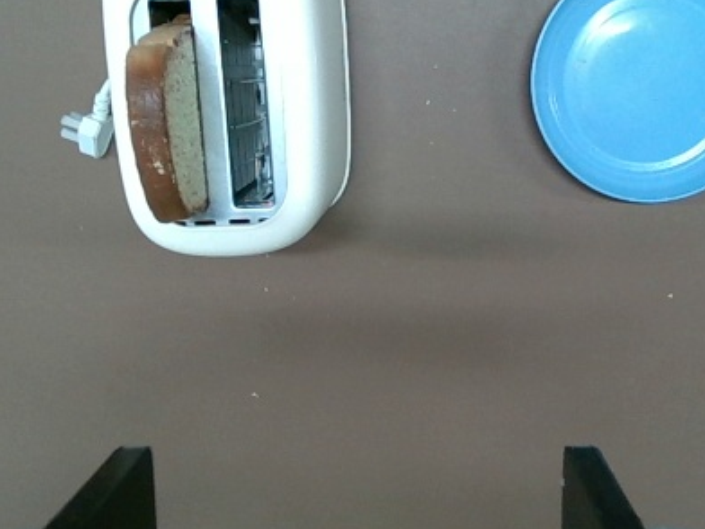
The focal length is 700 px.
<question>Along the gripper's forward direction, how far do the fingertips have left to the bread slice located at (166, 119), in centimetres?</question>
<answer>~20.1 centimetres.</answer>
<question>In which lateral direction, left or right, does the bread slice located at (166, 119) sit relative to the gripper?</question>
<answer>Left.</answer>
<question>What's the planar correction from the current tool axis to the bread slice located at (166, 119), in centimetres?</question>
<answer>11.3 centimetres to the left / 8.5 centimetres up.</answer>
